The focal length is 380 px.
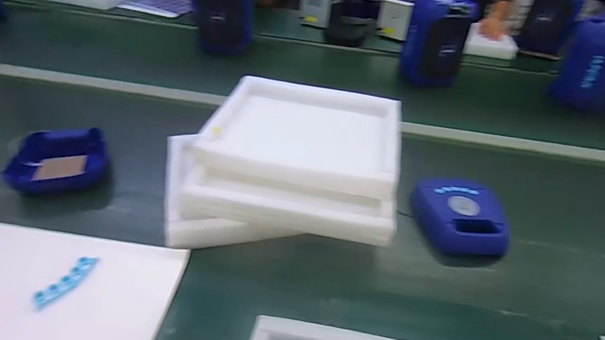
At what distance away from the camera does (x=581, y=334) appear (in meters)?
0.561

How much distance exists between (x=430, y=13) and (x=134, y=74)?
1.130m

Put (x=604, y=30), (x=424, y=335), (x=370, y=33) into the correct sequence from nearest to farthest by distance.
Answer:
(x=424, y=335)
(x=604, y=30)
(x=370, y=33)

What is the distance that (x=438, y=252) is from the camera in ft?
2.245

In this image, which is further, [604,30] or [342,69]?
[342,69]

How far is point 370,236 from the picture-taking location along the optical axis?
2.021 feet

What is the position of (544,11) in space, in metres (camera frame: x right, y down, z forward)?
(0.912, -0.596, 1.423)

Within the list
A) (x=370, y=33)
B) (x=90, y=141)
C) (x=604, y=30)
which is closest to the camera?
(x=90, y=141)

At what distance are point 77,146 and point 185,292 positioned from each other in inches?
15.23

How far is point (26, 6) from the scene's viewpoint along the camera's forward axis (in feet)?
4.716

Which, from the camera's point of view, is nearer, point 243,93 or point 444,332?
point 444,332

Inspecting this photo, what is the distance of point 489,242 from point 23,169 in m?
0.871

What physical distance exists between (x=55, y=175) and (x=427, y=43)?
0.990 meters

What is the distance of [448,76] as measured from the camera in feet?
3.846

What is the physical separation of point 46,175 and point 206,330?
45.9 cm

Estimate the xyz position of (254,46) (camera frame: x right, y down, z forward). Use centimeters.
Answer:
(-19.1, -49.3, 151.2)

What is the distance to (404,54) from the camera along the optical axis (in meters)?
1.207

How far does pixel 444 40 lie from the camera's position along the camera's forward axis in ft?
3.661

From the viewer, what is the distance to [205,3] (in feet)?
3.772

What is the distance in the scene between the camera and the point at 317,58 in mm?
1574

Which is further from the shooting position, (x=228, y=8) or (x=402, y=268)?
(x=228, y=8)

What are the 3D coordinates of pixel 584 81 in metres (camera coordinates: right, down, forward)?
(0.813, -0.255, 1.090)

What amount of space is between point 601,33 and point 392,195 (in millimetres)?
905
